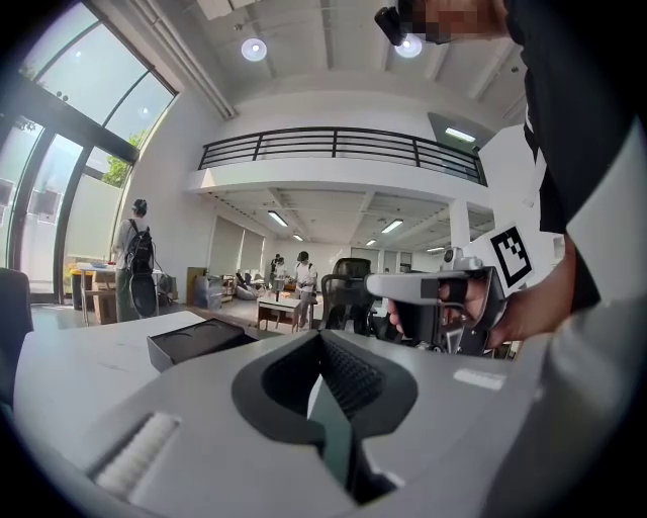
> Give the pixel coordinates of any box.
(197, 343)
